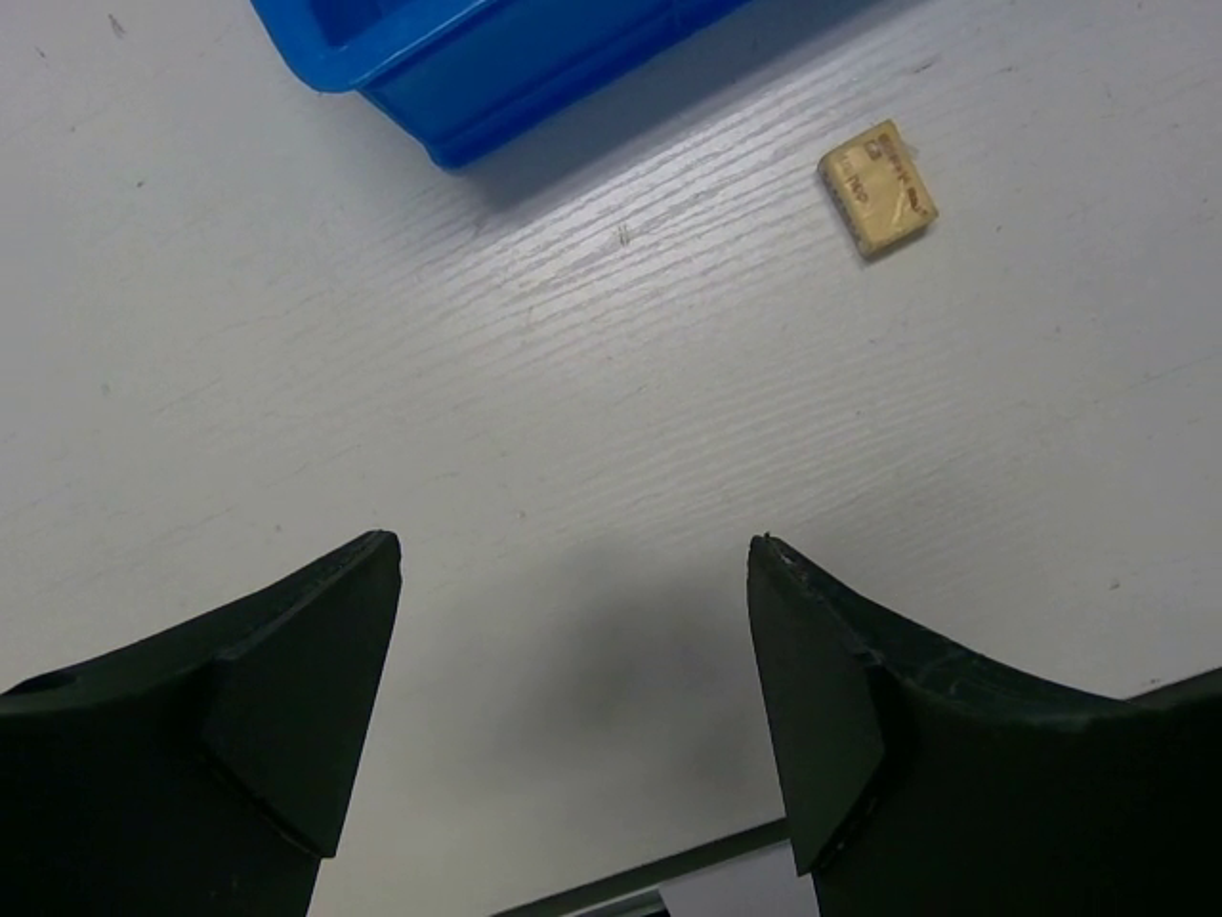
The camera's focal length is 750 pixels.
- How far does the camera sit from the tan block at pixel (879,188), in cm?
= 22.0
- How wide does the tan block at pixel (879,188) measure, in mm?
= 24
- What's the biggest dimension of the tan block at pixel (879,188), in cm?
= 3.4
